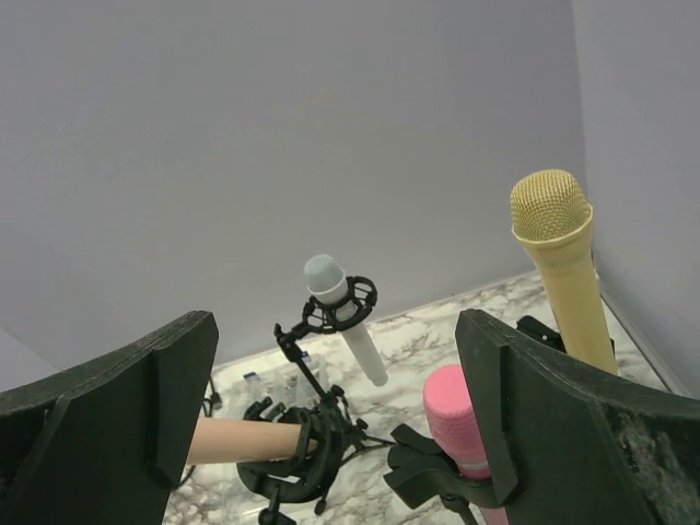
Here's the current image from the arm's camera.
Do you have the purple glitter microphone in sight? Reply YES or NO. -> NO
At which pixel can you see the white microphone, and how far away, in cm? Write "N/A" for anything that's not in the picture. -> [328, 278], 51.4 cm
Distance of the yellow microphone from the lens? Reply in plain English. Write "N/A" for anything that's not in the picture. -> Looks like 27.3 cm.
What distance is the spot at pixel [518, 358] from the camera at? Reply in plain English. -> It's roughly 9.8 cm from the lens.
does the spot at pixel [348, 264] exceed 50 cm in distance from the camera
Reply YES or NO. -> YES
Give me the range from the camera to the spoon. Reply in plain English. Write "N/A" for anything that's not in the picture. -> N/A
